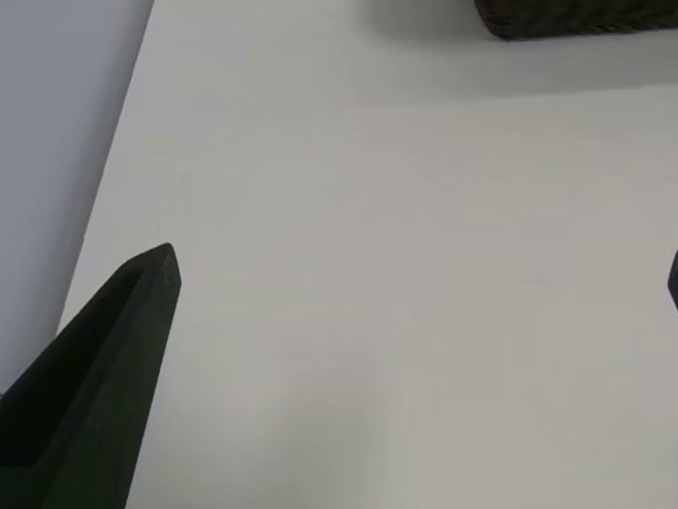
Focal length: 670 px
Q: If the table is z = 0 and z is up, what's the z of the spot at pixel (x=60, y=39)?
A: About 5.9 cm.
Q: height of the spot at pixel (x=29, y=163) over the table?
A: About 4.6 cm.
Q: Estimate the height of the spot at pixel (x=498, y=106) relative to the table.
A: About 0.0 cm.
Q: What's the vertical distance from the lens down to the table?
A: About 31.1 cm.
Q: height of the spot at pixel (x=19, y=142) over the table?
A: About 5.8 cm.
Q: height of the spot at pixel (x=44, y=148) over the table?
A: About 3.8 cm.
